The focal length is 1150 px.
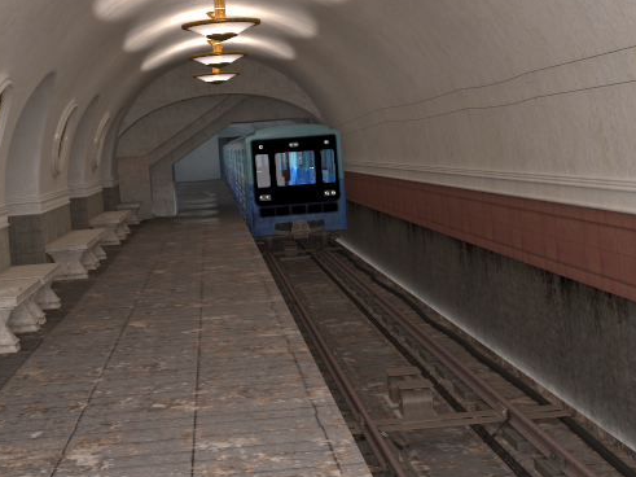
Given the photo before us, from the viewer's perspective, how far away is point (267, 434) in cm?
683

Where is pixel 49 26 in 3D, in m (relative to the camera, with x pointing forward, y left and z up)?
(12.35, 2.94, 2.32)

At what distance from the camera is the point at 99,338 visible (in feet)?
35.4

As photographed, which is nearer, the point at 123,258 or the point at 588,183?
the point at 588,183

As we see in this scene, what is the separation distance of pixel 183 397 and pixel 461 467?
3.02 meters

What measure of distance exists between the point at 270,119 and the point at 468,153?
18147 millimetres

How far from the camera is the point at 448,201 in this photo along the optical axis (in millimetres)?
15496

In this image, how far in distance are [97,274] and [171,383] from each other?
8586 millimetres

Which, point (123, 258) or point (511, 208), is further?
point (123, 258)

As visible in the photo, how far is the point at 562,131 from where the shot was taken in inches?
400

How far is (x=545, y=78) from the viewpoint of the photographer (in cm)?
1011

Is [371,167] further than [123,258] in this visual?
Yes

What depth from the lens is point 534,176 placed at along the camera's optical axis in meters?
11.2

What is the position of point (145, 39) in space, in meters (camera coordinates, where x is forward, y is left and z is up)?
(19.60, 2.98, 3.44)

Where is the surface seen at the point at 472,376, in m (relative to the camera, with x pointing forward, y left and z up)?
(11.98, -1.57, -1.40)

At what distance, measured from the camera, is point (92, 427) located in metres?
7.30

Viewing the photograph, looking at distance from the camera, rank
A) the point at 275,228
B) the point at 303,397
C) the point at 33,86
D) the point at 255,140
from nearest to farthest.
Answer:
the point at 303,397, the point at 33,86, the point at 255,140, the point at 275,228

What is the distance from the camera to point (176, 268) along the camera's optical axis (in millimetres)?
16759

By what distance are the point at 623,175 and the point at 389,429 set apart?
3.22 m

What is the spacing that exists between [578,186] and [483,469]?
2.51 m

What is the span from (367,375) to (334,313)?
5177 mm

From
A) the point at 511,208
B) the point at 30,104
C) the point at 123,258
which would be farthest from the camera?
the point at 123,258

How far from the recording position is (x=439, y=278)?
1715cm
